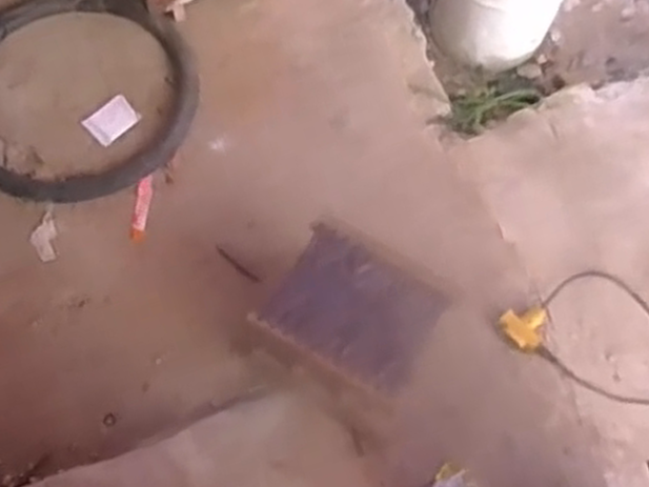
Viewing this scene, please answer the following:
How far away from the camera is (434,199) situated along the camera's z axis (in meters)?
1.625

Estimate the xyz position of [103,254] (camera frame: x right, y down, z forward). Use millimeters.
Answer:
(-439, 24, 1643)

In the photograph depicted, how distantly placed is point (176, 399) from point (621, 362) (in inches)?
34.36

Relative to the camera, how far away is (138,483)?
1370 millimetres

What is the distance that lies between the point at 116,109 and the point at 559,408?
3.466 ft

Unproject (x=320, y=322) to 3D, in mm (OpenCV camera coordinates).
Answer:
(-8, 125, 1288)

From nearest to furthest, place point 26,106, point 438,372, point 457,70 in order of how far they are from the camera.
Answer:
point 438,372 → point 26,106 → point 457,70

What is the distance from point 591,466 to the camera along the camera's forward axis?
152.7 centimetres

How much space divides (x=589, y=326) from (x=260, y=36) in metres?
0.935

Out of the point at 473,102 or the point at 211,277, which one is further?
the point at 473,102

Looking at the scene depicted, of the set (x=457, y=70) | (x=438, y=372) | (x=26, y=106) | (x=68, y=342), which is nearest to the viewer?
(x=438, y=372)

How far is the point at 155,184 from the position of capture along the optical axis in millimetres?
1705

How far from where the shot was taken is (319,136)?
1689 millimetres

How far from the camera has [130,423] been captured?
1.528m

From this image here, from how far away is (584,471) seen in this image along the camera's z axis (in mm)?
1513

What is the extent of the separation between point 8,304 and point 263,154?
582 millimetres

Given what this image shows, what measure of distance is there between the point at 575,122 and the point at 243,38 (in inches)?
29.43

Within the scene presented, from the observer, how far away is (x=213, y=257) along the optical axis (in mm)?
1638

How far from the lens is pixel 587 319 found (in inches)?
65.98

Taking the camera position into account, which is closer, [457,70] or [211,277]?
[211,277]

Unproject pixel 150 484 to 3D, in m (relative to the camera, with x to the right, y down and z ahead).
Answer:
(-0.295, 0.409, 1.376)

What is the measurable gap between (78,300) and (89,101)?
0.449 meters
